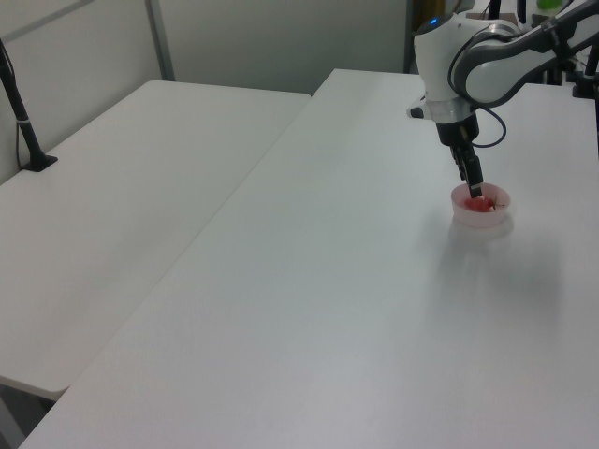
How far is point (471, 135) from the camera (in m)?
1.068
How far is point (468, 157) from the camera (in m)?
1.072
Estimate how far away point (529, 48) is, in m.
0.850
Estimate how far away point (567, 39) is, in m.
0.831
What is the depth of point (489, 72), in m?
0.877
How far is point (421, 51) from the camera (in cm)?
98.6
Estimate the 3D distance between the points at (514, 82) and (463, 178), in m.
0.338
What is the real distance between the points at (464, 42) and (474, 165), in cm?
22.4
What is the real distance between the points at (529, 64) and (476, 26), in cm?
13.8
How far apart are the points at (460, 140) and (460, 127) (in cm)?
2.4
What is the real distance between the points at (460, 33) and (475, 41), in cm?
4.3
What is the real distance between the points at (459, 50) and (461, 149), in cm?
19.0
